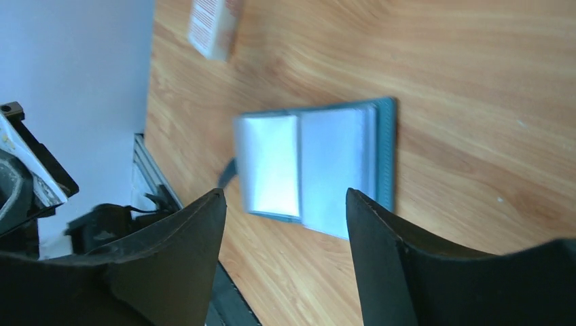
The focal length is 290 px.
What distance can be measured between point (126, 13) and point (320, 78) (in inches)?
20.68

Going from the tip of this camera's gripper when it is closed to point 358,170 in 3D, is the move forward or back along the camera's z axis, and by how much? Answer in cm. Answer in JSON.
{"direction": "forward", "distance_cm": 5.2}

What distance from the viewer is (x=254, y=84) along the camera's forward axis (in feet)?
1.034

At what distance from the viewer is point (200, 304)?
108mm

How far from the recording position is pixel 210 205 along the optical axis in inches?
4.81

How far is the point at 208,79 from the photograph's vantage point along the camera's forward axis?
39.5cm

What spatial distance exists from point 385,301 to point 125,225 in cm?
43.9

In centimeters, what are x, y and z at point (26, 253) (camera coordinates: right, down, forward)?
(-25.8, 9.2, 28.8)

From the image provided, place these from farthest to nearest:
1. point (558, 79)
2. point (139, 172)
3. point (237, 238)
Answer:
point (139, 172)
point (237, 238)
point (558, 79)

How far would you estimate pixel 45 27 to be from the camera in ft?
1.683

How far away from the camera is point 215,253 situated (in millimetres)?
128

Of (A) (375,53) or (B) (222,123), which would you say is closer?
(A) (375,53)

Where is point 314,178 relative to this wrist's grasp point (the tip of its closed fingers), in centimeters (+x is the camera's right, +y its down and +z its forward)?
(3.0, -0.4, 8.4)

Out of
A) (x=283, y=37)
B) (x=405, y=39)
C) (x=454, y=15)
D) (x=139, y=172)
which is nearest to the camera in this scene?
(x=454, y=15)

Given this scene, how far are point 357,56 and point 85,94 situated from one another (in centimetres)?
60.8

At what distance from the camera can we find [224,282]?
39.6 centimetres

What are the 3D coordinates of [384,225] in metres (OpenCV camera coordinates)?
(0.032, 0.021, 0.093)

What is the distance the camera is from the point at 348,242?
231mm

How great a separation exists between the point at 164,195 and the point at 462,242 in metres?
0.504

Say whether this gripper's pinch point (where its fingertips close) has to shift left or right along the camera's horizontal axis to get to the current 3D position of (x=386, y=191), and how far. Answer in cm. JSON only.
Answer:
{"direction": "right", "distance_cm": 7.3}

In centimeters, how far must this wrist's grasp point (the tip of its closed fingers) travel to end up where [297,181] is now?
10.4

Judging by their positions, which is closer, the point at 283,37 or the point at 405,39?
the point at 405,39

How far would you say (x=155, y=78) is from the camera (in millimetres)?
572

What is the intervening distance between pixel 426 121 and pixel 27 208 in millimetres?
264

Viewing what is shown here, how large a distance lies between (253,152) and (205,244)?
0.517 ft

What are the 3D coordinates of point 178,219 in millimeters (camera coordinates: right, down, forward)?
(-37, 20, 101)

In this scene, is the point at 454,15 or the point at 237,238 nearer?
the point at 454,15
